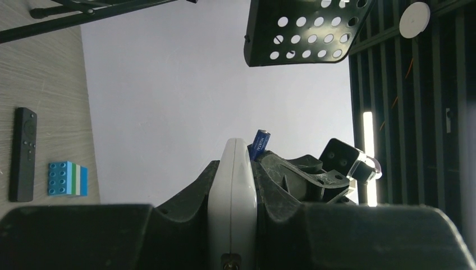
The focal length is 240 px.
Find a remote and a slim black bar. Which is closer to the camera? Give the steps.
Remote: pixel (23, 147), depth ~ 38.0 cm
Slim black bar: pixel (440, 112), depth ~ 175.9 cm
Compare the depths: 38.0 < 175.9
Closer to the camera: remote
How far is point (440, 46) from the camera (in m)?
1.71
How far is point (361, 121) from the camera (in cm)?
255.9
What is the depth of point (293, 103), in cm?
90.0
